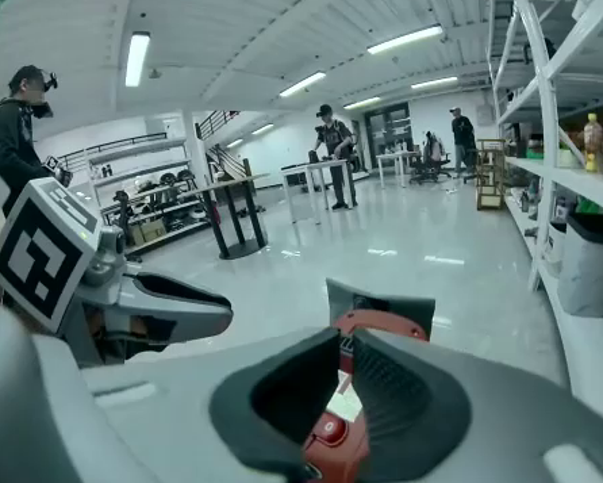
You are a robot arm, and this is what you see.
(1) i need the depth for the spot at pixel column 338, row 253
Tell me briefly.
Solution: It's 1.70 m away.
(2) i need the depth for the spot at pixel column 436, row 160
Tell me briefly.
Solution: It's 3.72 m away.
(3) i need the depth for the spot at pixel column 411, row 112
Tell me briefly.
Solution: It's 4.36 m away.
